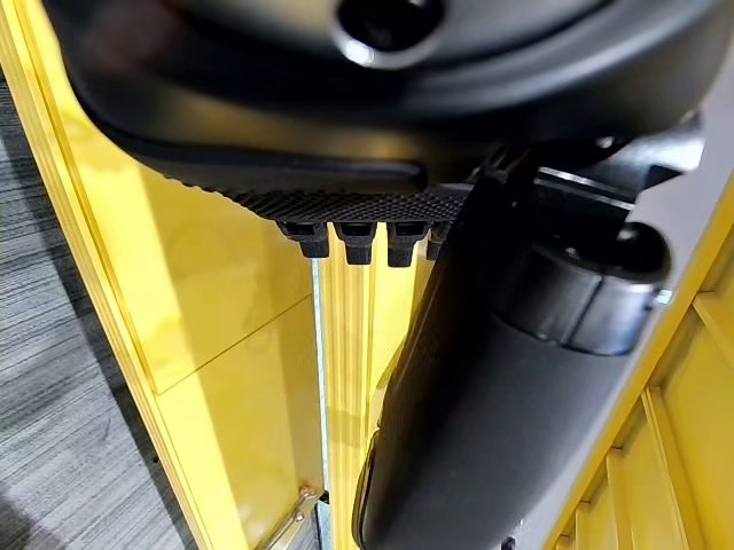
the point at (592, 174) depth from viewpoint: 4.8 cm
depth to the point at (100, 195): 39.4 cm
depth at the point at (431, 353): 6.0 cm
